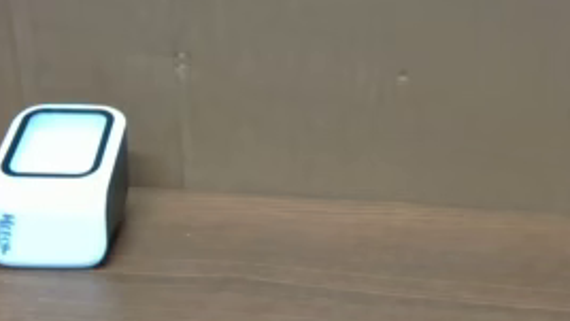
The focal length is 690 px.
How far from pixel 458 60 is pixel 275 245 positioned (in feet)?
0.723

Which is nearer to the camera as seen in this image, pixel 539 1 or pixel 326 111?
pixel 539 1

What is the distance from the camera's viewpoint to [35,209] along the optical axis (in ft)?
1.620

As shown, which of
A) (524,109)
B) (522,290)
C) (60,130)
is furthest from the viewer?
(524,109)

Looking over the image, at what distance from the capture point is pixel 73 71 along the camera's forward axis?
25.10 inches

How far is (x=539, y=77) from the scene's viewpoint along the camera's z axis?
58.4cm

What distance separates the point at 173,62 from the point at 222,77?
0.045m

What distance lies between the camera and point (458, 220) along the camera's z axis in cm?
60.0

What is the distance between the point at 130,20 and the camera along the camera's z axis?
0.615 meters

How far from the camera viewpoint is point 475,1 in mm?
570

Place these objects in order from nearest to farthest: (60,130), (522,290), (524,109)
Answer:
1. (522,290)
2. (60,130)
3. (524,109)

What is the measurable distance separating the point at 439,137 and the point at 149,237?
26.5 cm

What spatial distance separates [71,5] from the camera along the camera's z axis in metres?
0.617

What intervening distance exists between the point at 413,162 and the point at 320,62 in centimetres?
12.3

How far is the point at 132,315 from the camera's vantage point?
0.455 metres

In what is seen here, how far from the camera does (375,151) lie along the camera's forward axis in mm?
626

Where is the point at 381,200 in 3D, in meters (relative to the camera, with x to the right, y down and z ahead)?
(0.091, 0.038, 0.640)

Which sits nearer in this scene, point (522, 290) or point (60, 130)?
point (522, 290)

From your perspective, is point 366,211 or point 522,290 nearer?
point 522,290

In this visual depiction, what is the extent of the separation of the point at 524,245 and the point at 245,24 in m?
0.299

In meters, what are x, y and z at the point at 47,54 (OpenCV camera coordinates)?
(-0.209, -0.093, 0.635)

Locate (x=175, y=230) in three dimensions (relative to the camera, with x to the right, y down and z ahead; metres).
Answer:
(-0.090, 0.059, 0.574)

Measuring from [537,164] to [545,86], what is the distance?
0.235 feet
